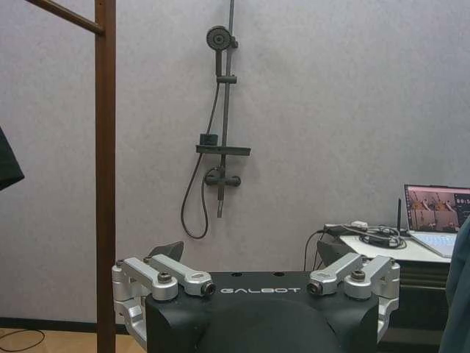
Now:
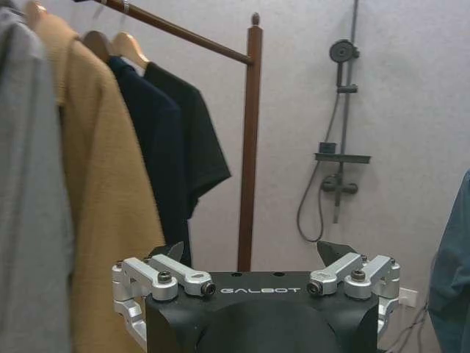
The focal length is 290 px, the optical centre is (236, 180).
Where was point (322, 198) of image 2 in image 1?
[206, 193]
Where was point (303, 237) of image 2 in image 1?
[188, 234]
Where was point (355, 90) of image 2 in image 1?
[235, 81]
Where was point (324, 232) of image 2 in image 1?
[209, 227]
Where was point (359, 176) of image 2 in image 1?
[241, 169]
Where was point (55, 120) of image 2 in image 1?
out of view
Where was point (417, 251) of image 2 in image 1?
[294, 238]
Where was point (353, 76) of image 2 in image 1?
[232, 66]
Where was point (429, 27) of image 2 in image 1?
[298, 26]
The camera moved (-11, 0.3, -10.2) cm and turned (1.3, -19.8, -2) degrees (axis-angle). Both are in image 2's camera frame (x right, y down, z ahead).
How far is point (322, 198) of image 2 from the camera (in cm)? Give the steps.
Same point in image 1: (206, 193)
Lens distortion: small
With the camera's turn undone = (206, 193) rotated by (-1.3, 19.8, 2) degrees = (307, 201)
Shift in x = 307 - 322 = -15 px
Pixels from centre = 307 - 236 = 71 px
Depth = (focal length · move right - pixels from centre · move ahead) / shift = (290 · (-11) - 71 · (-10.2)) / (-15) = (-3190 - (-724.2)) / (-15) = -2465.8 / (-15) = 164.4 cm
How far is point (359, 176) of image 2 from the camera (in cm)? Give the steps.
Same point in image 1: (241, 169)
Lens distortion: small
With the camera's turn undone = (241, 169) rotated by (-1.3, 19.8, 2) degrees = (346, 177)
Shift in x = 346 - 359 = -13 px
Pixels from centre = 346 - 236 = 110 px
Depth = (focal length · move right - pixels from centre · move ahead) / shift = (290 · (-11) - 110 · (-10.2)) / (-13) = (-3190 - (-1122)) / (-13) = -2068 / (-13) = 159.1 cm
